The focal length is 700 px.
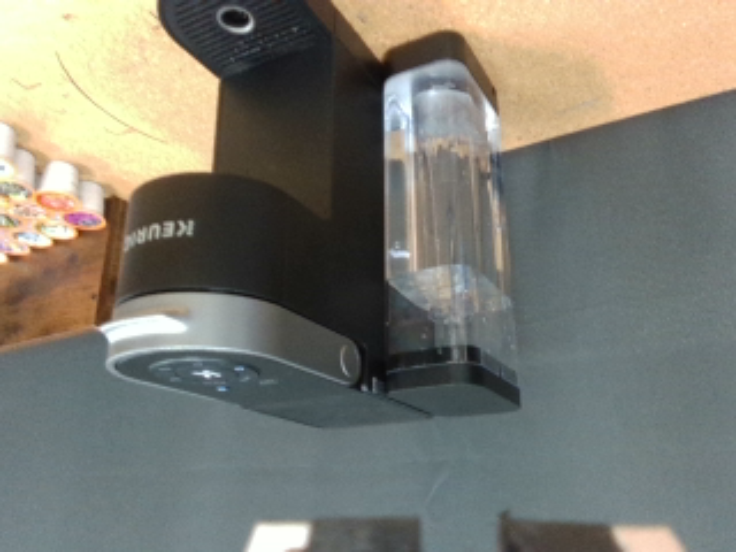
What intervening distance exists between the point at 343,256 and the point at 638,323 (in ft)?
1.006

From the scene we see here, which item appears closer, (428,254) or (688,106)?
(428,254)

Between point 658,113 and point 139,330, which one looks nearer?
point 139,330

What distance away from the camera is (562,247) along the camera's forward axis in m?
0.717

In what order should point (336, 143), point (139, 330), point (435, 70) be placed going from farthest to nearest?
point (435, 70), point (336, 143), point (139, 330)

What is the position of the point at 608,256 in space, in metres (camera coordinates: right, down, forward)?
(0.223, -0.018, 0.690)

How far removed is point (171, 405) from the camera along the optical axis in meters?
0.907

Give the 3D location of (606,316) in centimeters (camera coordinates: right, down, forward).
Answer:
(21.5, 4.0, 67.2)

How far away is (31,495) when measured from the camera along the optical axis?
38.70 inches

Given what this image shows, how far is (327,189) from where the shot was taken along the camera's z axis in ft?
1.698

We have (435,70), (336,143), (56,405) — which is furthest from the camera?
(56,405)

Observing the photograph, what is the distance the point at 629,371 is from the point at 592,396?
40 mm

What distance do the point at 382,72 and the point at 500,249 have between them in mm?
191

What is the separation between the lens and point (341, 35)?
0.578m

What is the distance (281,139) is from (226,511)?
466 millimetres

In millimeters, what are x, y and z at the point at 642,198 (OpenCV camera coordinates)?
(258, -74, 693)

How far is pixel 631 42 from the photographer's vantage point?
2.027 ft

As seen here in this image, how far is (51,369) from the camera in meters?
1.050

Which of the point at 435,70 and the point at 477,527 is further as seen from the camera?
the point at 477,527

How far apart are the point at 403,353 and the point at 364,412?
0.305ft

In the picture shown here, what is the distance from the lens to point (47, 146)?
77.6 cm

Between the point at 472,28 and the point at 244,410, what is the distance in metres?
0.506

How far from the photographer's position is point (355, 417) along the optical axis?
0.609m
